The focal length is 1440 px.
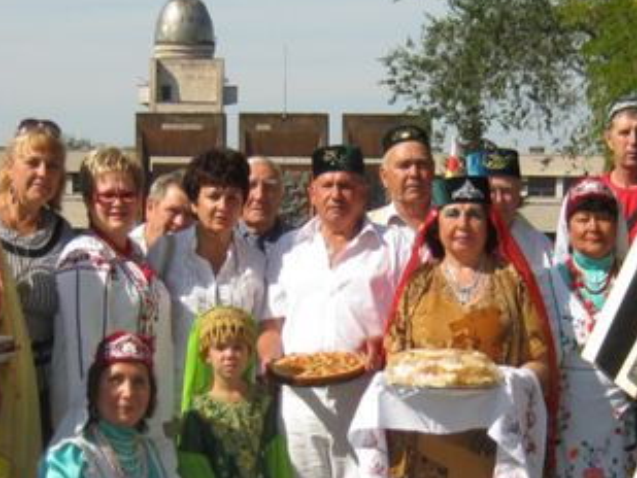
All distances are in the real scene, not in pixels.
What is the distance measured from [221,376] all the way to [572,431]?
1.44 m

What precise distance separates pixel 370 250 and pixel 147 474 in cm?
152

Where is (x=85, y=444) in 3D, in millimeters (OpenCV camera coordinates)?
(-860, 760, 5353)

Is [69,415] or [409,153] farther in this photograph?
[409,153]

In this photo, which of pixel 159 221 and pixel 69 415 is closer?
pixel 69 415

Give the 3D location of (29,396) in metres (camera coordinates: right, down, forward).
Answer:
(-1.14, 0.62, 5.73)

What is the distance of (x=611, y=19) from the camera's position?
1745 cm

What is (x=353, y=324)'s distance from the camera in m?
6.25

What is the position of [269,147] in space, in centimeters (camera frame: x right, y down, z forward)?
(-76, -142, 2251)

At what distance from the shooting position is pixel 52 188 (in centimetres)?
615

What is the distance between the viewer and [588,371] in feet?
18.9

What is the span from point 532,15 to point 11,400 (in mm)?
21838

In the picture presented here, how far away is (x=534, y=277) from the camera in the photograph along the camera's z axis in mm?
5818

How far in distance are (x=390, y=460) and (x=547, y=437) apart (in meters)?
0.64

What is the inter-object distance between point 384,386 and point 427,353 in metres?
0.21

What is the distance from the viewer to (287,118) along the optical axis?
2351 centimetres

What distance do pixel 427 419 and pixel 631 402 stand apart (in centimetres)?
91

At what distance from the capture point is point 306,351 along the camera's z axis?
633 cm

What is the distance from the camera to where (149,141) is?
23587 millimetres

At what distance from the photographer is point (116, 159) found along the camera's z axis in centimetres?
618
